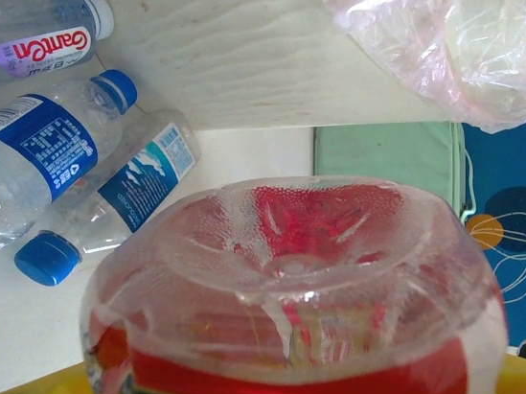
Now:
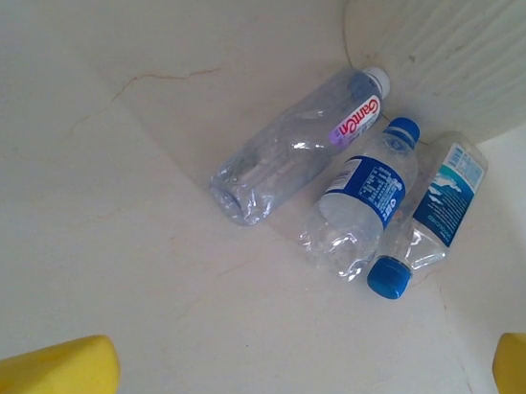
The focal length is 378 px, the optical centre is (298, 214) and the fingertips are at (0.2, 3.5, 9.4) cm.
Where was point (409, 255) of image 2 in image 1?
[83, 235]
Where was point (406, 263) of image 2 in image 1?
[76, 244]
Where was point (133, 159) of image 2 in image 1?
out of view
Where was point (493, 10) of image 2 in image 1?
out of view
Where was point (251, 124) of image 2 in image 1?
out of view
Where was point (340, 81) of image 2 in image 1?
out of view
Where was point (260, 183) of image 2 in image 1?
out of view
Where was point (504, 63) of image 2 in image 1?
[234, 59]
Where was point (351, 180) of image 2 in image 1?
[15, 124]
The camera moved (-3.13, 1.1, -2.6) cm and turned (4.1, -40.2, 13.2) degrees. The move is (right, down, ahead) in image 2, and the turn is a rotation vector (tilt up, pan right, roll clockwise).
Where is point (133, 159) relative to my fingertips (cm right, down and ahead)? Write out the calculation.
In image 1: out of view, so can't triangulate
Depth by eye ≈ 27.9 cm
Right of the camera = (x − centre x) × depth ÷ focal length = (133 − 298) × 27.9 ÷ 378 = -12.2 cm
Down from the camera = (y − centre y) × depth ÷ focal length = (159 − 214) × 27.9 ÷ 378 = -4.1 cm
From the fingertips = (right, down, depth) − fingertips = (-12.2, -4.1, 27.9) − (0.2, 3.5, 9.4) = (-12.4, -7.6, 18.5) cm
Between the fingers? no
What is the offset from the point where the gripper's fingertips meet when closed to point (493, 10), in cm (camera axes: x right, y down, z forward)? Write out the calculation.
In image 1: out of view, so can't triangulate
Depth by eye ≈ 23.0 cm
Right of the camera ≈ 12.1 cm
Down from the camera ≈ -12.6 cm
From the fingertips = (right, down, depth) − fingertips = (12.1, -12.6, 23.0) − (0.2, 3.5, 9.4) = (11.9, -16.1, 13.6) cm
Between the fingers? no
